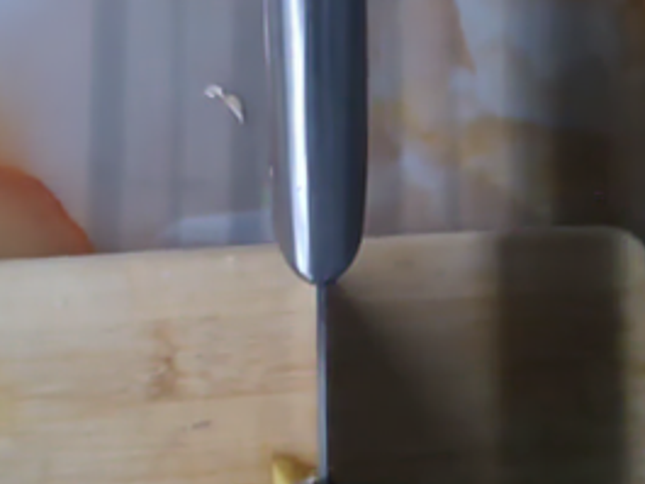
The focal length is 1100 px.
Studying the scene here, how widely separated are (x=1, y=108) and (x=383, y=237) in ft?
0.377

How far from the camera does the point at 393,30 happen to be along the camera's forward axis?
319 mm

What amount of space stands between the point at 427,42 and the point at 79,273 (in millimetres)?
119

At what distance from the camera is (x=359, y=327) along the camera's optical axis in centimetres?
29.0

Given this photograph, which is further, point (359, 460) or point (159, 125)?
point (159, 125)

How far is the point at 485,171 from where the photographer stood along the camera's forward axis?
31.4cm

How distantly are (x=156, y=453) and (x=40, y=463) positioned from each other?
29 millimetres

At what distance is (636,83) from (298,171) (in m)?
0.189

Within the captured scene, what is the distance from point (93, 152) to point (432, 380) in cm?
11.5

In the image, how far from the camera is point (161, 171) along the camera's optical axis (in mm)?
313

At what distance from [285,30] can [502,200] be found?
16.9 centimetres

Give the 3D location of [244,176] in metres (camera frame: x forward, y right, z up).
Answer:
(0.313, -0.022, 0.019)

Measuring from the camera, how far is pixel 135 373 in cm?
28.7

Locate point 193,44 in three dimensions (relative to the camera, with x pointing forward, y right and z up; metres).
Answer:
(0.317, -0.037, 0.057)

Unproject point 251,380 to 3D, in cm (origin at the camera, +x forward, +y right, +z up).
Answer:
(28.8, -1.8, -3.6)

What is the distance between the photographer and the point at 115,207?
1.020 feet

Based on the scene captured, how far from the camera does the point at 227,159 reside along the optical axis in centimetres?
31.3

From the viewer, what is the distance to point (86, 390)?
0.940ft

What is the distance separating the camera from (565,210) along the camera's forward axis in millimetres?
314

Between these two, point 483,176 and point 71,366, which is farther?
point 483,176

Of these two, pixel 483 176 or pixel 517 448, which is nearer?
pixel 517 448
